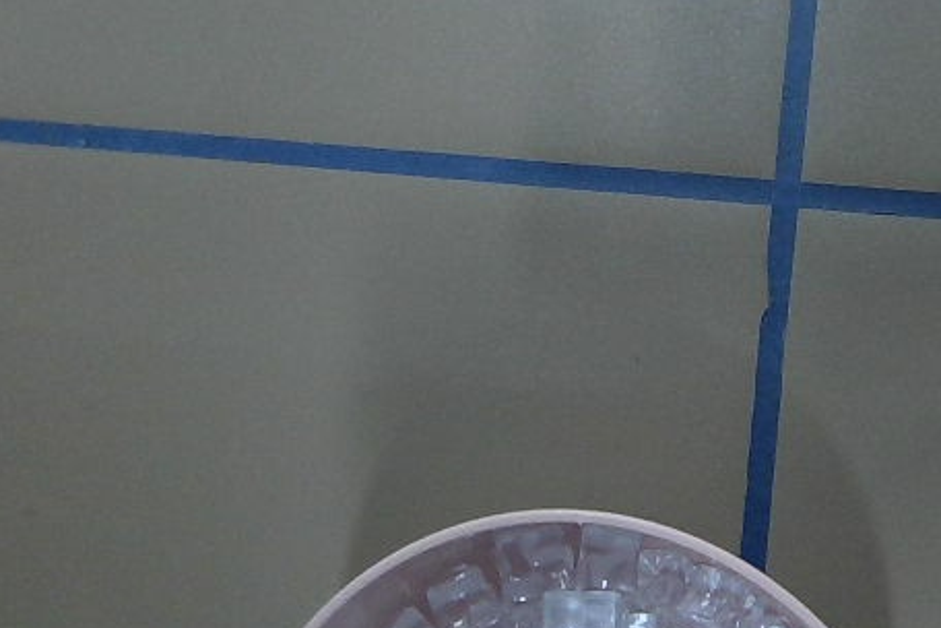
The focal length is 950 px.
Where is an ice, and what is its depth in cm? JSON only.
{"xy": [580, 620], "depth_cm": 29.4}
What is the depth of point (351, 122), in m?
0.386
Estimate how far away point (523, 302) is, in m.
0.374
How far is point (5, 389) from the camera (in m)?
0.392
